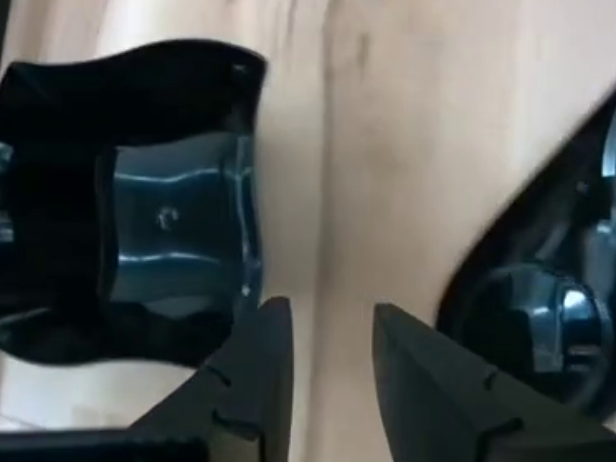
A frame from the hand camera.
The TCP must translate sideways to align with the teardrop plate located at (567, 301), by 5.9 centimetres right.
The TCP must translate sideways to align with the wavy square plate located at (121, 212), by 6.5 centimetres left.
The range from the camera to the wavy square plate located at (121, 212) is 17.6 centimetres.
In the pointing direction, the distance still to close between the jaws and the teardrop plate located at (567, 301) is 2.1 centimetres.
